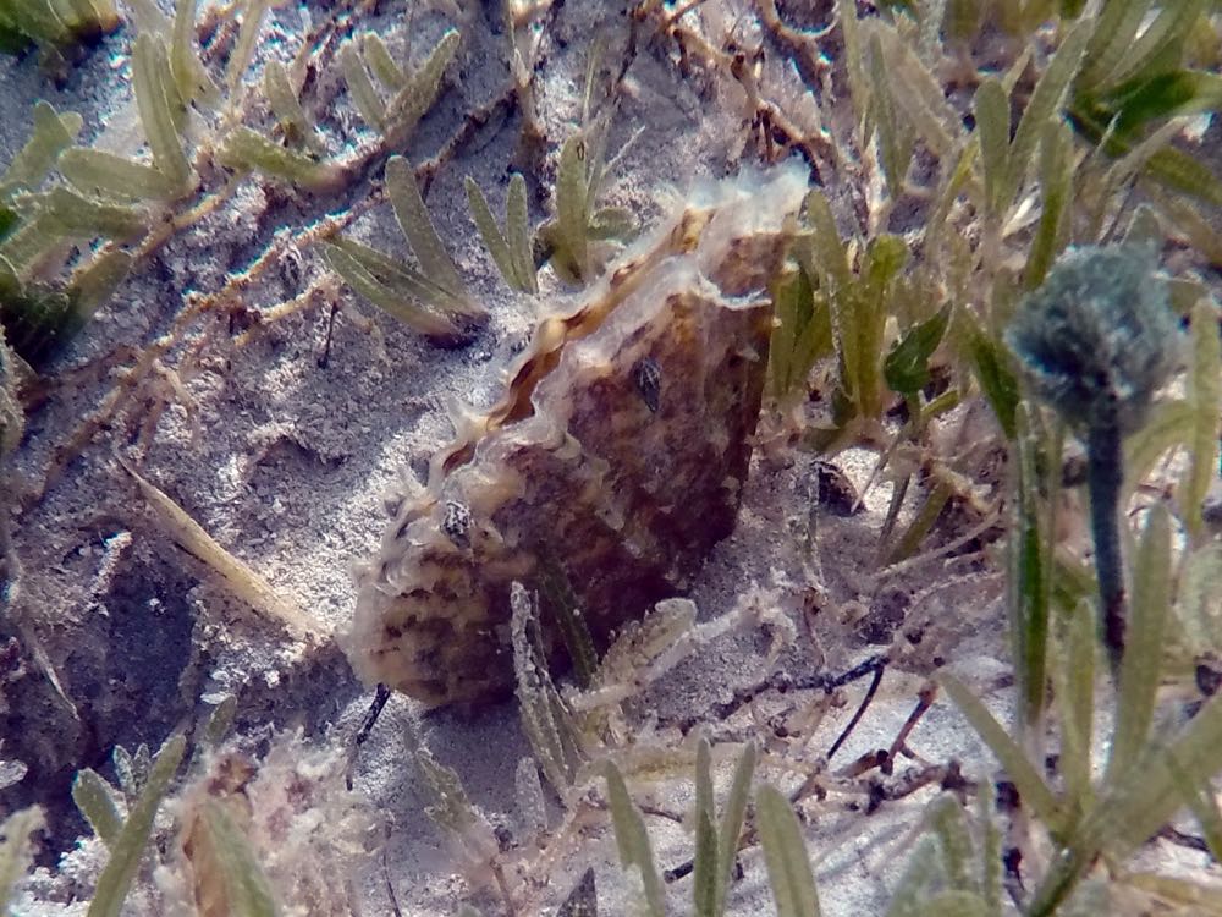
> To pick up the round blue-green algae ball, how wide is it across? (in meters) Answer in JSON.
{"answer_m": 0.029}
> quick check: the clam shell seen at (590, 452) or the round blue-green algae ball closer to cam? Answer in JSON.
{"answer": "round blue-green algae ball"}
